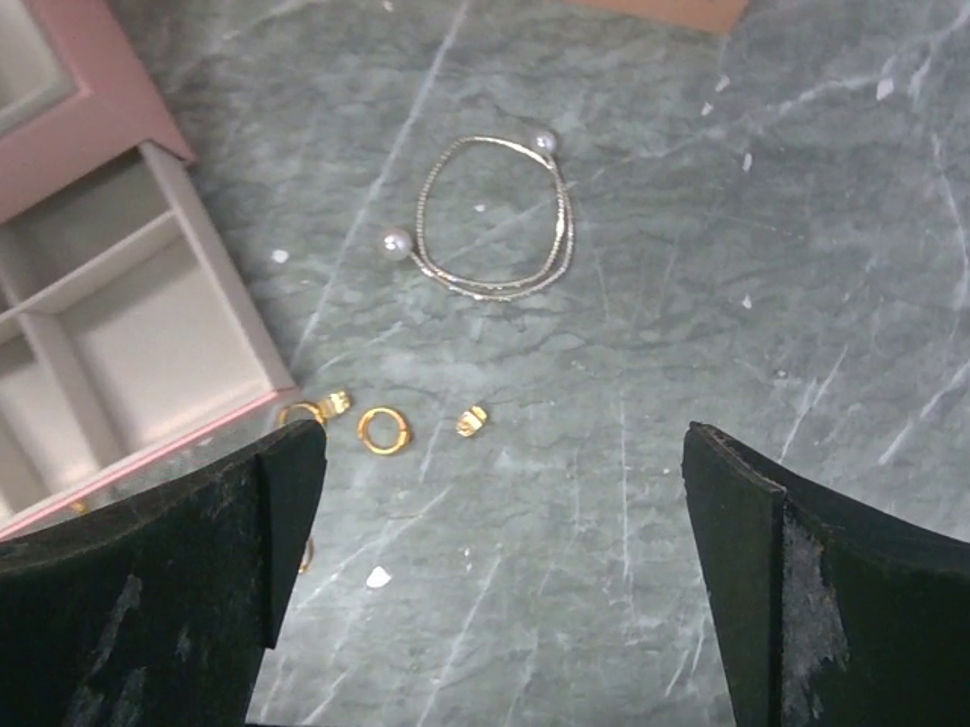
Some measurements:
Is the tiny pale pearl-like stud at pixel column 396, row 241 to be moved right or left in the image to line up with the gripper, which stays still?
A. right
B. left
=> A
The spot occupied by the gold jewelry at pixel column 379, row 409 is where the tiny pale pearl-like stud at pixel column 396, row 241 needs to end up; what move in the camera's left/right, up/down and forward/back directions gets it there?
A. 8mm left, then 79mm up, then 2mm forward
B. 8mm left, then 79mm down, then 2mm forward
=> B
